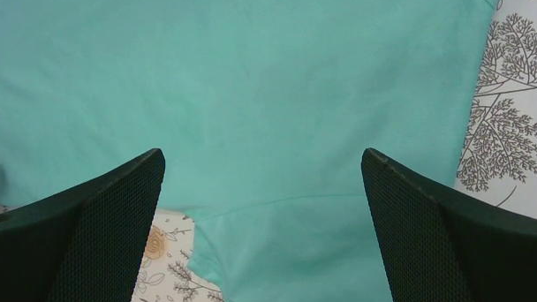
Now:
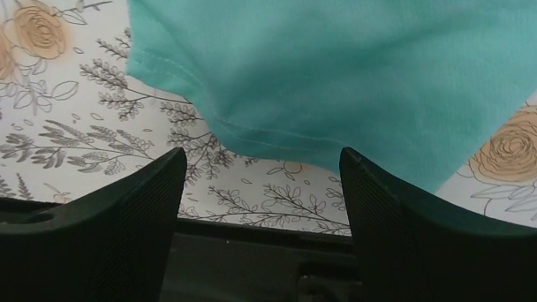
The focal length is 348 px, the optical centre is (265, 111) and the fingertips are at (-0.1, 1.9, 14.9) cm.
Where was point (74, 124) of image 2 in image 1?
out of view
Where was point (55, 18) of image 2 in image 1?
[162, 236]
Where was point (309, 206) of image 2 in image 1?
out of view
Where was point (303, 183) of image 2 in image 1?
out of view
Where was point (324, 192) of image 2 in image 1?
out of view
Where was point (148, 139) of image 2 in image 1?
out of view
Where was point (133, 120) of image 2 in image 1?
out of view
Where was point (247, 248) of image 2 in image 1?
out of view
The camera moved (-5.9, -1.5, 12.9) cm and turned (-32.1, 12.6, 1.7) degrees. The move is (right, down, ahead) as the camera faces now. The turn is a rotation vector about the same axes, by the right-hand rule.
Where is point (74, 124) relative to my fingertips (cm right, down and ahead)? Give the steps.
Same point in image 1: out of view, so can't triangulate
Depth by eye ≈ 19.0 cm
Right of the camera = (x − centre x) × depth / focal length = (74 − 265) × 19.0 / 348 = -10.4 cm
Down from the camera = (y − centre y) × depth / focal length = (124 − 111) × 19.0 / 348 = 0.7 cm
From the fingertips = (right, down, depth) − fingertips = (-10.4, 0.7, 19.0) − (-0.1, 1.9, 14.9) = (-10.3, -1.2, 4.1) cm
If I closed now, would that point be between the fingertips? no
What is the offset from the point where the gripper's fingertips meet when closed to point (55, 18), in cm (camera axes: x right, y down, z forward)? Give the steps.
Same point in image 1: (162, 236)
Lens distortion: small
Corrected for the turn = (162, 236) rotated by (32.1, -12.6, -1.7) degrees = (77, 41)
Parallax in y = 41 − 18 = 23 px
Pixels from centre = 41 − 111 = -70 px
Depth = (focal length × move down − pixels from centre × move ahead) / parallax = (348 × (-1.5) − (-70) × 12.9) / 23 = (-522 − (-903)) / 23 = 381 / 23 = 16.6 cm
Right of the camera ≈ -10.2 cm
Down from the camera ≈ -4.5 cm
From the fingertips = (right, down, depth) − fingertips = (-10.2, -4.5, 16.6) − (-0.1, 1.9, 14.9) = (-10.1, -6.4, 1.7) cm
If I closed now, would that point be between the fingertips? no
